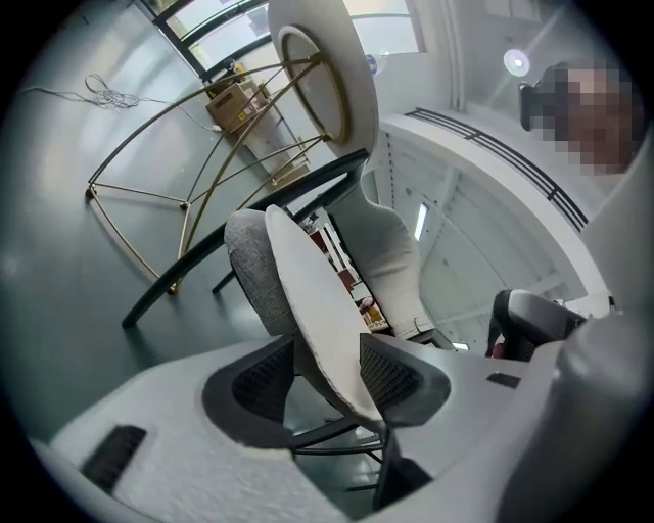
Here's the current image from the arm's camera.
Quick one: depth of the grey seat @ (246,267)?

About 4.5 in

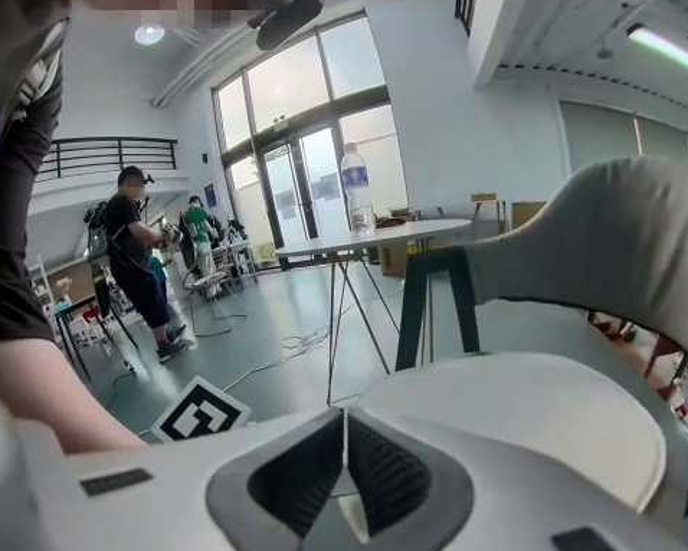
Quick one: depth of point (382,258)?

About 102.6 in

